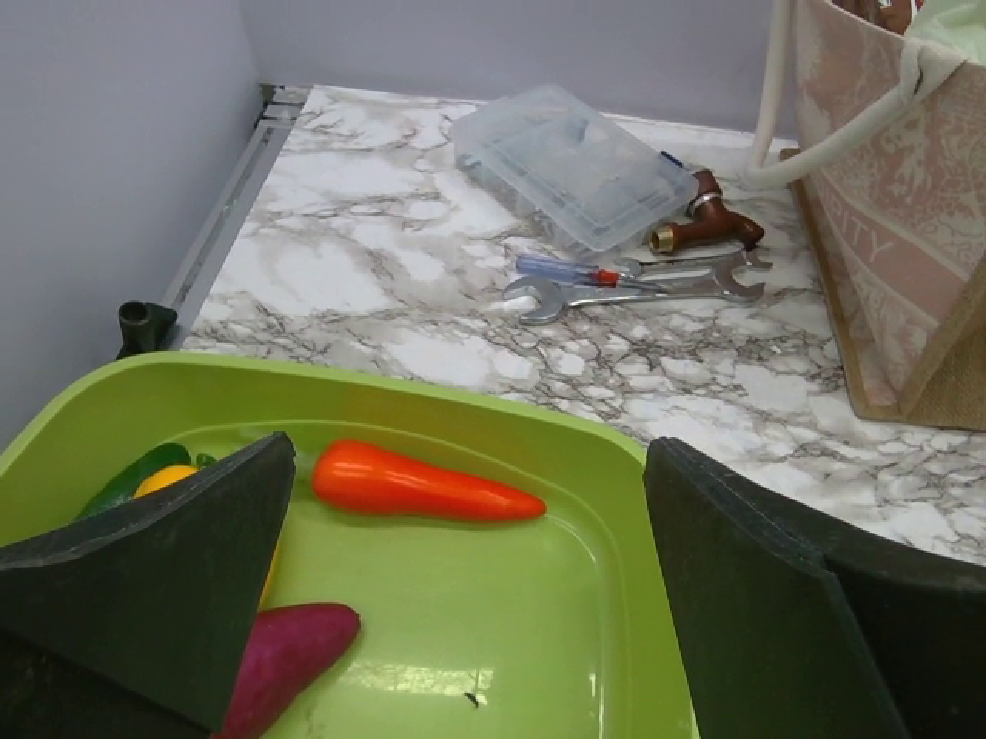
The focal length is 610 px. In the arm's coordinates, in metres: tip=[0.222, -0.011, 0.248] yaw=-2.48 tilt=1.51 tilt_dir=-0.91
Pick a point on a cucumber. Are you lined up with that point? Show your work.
Cucumber: at (165, 454)
Spot straight below the gripper: (454, 659)
Gap right in the image ~ -0.181 m
Gap up in the image ~ 0.105 m
Image right, in the arm's axes = (cos(yaw), sin(yaw)) = (cos(-2.48), sin(-2.48)) = (-0.789, -0.614)
Image up, in the arm's axes = (-sin(yaw), cos(yaw)) = (0.614, -0.789)
Move = gap right * image right + gap up * image up = -0.181 * (-0.789, -0.614) + 0.105 * (0.614, -0.789) = (0.207, 0.028) m
Goal = tip + move = (0.222, -0.011) + (0.207, 0.028) = (0.429, 0.017) m
Length of the move = sqrt(0.207**2 + 0.028**2) = 0.209 m
Lined up (within 0.02 m)? 0.209 >= 0.02, so no
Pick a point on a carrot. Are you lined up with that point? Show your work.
Carrot: at (361, 478)
Spot straight below the gripper: (454, 659)
Gap right in the image ~ -0.060 m
Gap up in the image ~ 0.091 m
Image right, in the arm's axes = (cos(yaw), sin(yaw)) = (cos(-2.48), sin(-2.48)) = (-0.789, -0.614)
Image up, in the arm's axes = (-sin(yaw), cos(yaw)) = (0.614, -0.789)
Move = gap right * image right + gap up * image up = -0.060 * (-0.789, -0.614) + 0.091 * (0.614, -0.789) = (0.103, -0.035) m
Goal = tip + move = (0.222, -0.011) + (0.103, -0.035) = (0.325, -0.046) m
Length of the move = sqrt(0.103**2 + (-0.035)**2) = 0.109 m
Lined up (within 0.02 m)? 0.109 >= 0.02, so no
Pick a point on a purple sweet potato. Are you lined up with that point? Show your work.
Purple sweet potato: at (296, 642)
Spot straight below the gripper: (454, 659)
Gap right in the image ~ -0.080 m
Gap up in the image ~ -0.001 m
Image right, in the arm's axes = (cos(yaw), sin(yaw)) = (cos(-2.48), sin(-2.48)) = (-0.789, -0.614)
Image up, in the arm's axes = (-sin(yaw), cos(yaw)) = (0.614, -0.789)
Move = gap right * image right + gap up * image up = -0.080 * (-0.789, -0.614) + (-0.001) * (0.614, -0.789) = (0.063, 0.050) m
Goal = tip + move = (0.222, -0.011) + (0.063, 0.050) = (0.285, 0.039) m
Length of the move = sqrt(0.063**2 + 0.050**2) = 0.080 m
Lined up (within 0.02 m)? 0.080 >= 0.02, so no
